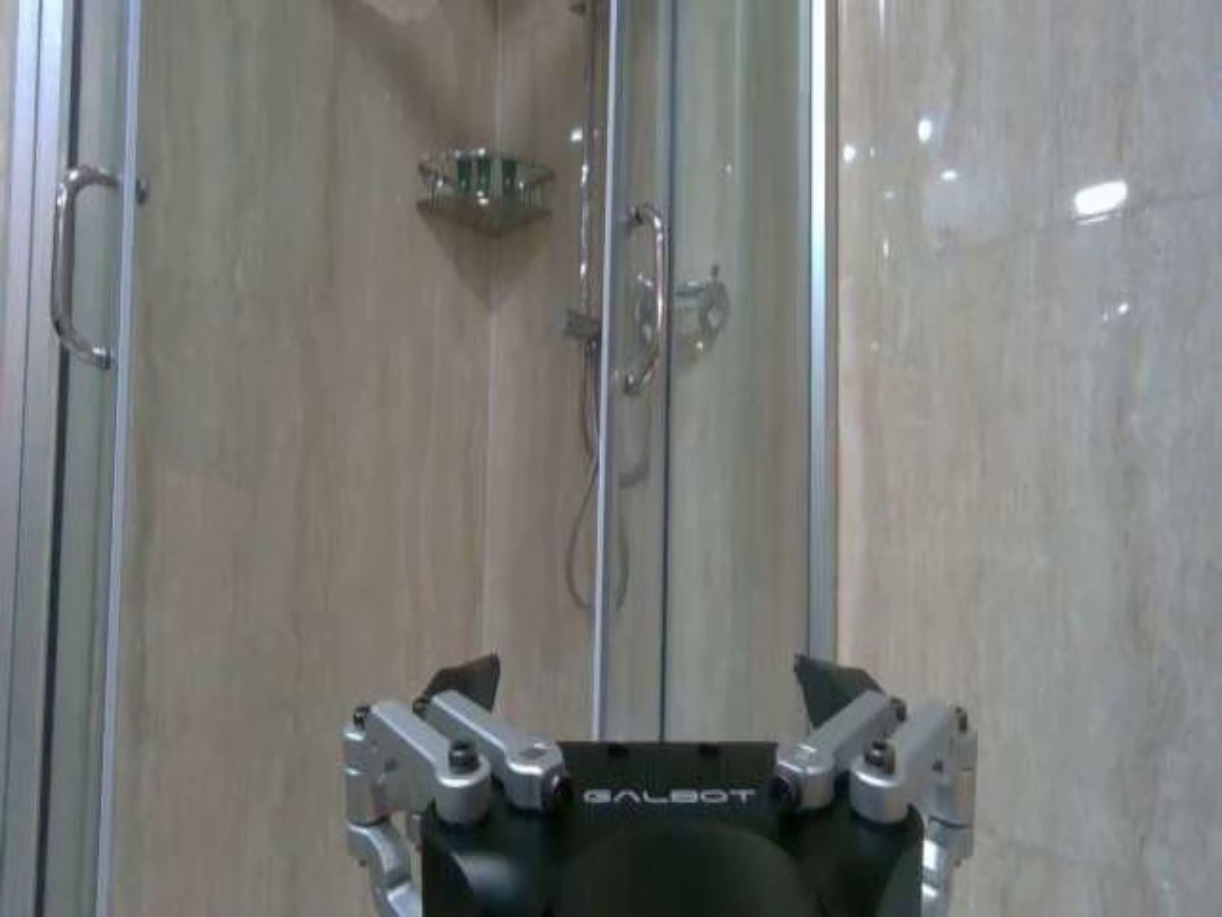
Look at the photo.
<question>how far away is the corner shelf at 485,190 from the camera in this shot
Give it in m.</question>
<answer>approx. 1.449 metres</answer>
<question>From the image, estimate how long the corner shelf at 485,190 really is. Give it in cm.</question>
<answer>approx. 30.2 centimetres</answer>
